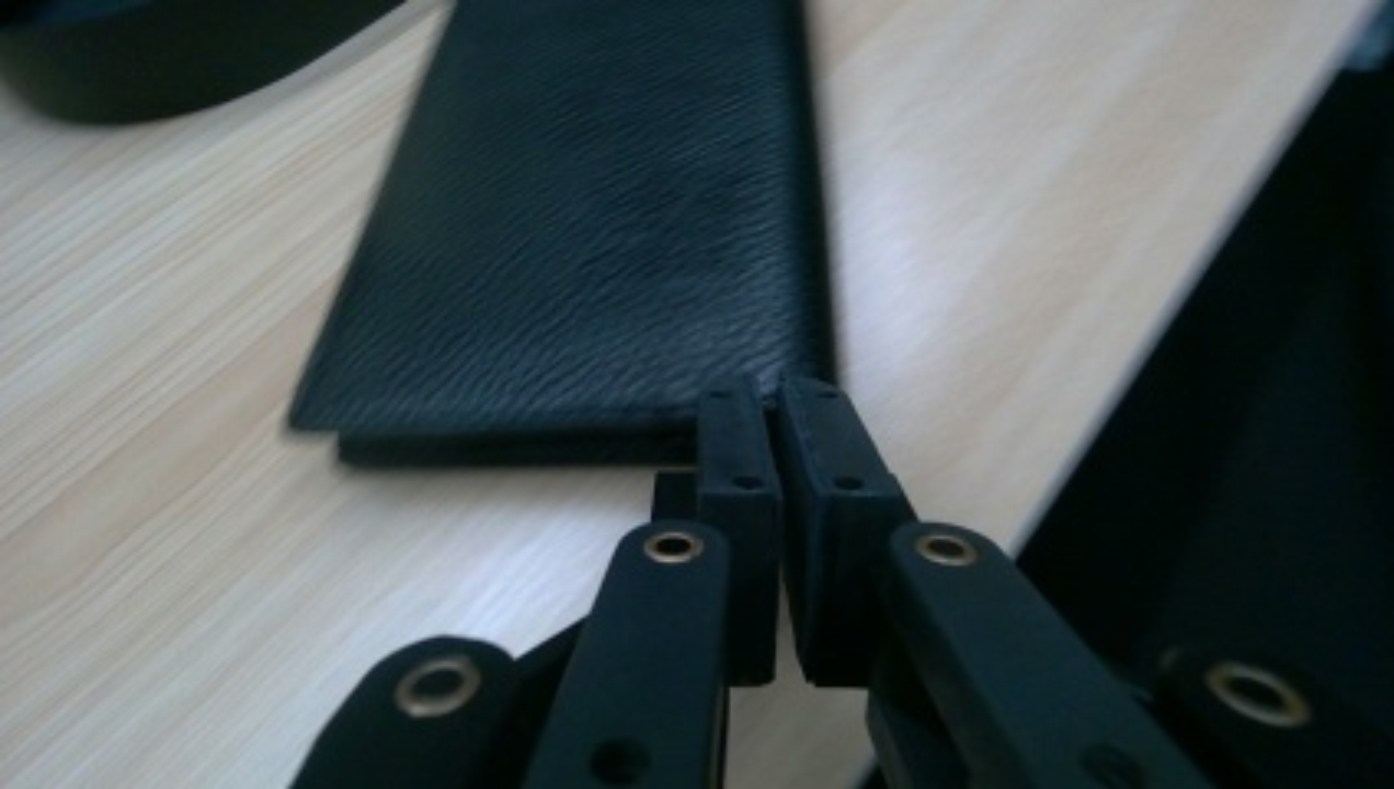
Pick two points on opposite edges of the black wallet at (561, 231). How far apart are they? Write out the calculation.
Real span: about 9.7 cm
Endpoints: (366, 231), (820, 231)
Span in the image = 820 - 366 = 454 px
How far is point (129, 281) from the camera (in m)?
0.18
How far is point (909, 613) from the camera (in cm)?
6.4
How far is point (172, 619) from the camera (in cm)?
12.6
